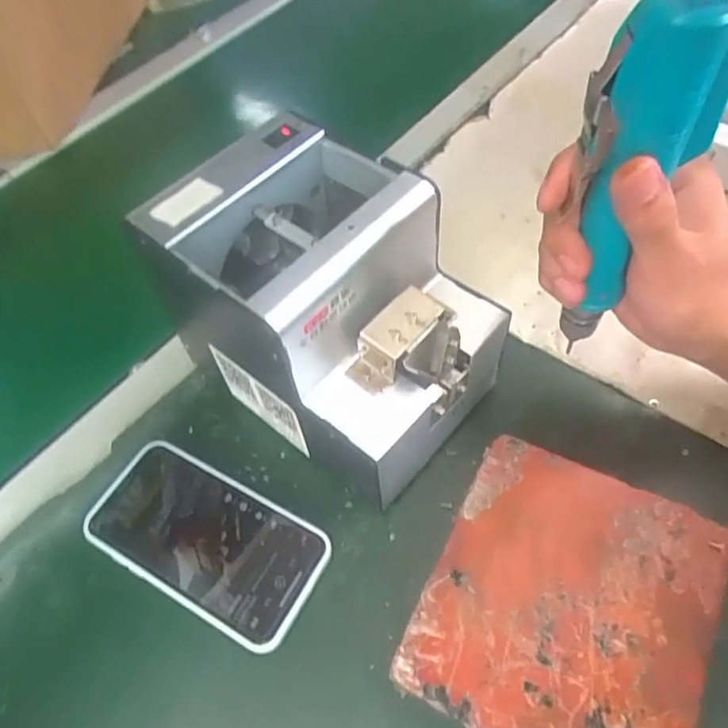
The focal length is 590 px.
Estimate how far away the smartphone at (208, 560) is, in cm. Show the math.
Edges: (114, 480), (303, 607)
Real span across the view ≈ 13.9 cm
Span in the image = √((303 − 114)² + (607 − 480)²) = 228 px
Depth = focal length × real span / span in the image = 590 × 13.9 / 228 = 36.0 cm
